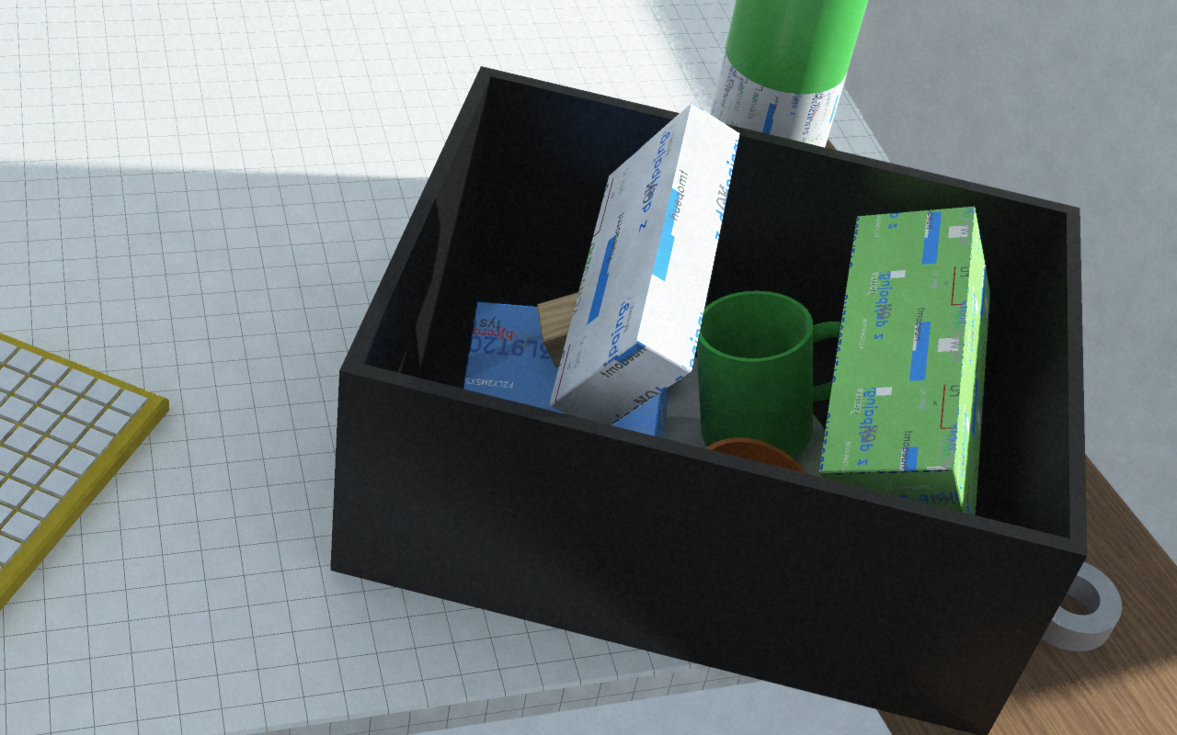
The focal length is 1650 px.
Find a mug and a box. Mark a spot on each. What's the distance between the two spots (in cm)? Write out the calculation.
Mug: pixel (763, 384), depth ≈ 99.8 cm
Box: pixel (911, 359), depth ≈ 93.7 cm
Gap in the image plane ≈ 7.9 cm
Depth gap = 99.8 − 93.7 = 6.1 cm
Straight-line distance = √(gap in the image plane² + depth gap²) = √(7.9² + 6.1²) = 10.0 cm
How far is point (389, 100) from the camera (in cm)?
132.8
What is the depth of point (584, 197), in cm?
112.7
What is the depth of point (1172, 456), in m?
1.613
